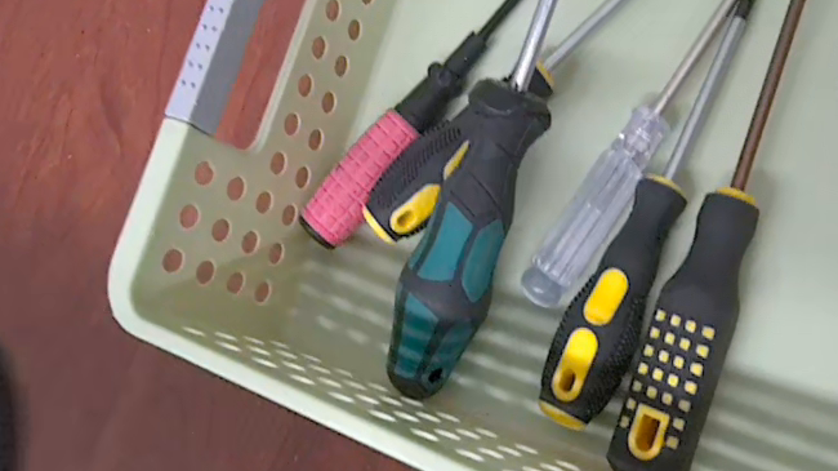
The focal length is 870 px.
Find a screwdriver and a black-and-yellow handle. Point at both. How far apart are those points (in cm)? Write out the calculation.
Screwdriver: pixel (691, 325), depth: about 27.1 cm
Black-and-yellow handle: pixel (597, 336), depth: about 28.4 cm
Offset in the image plane: about 2.9 cm
Depth offset = 28.4 - 27.1 = 1.3 cm
Straight-line distance = sqrt(offset in the image plane^2 + depth offset^2) = sqrt(2.9^2 + 1.3^2) = 3.2 cm
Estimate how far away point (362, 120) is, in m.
0.357
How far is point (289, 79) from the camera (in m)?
0.318
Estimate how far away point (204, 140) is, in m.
0.290
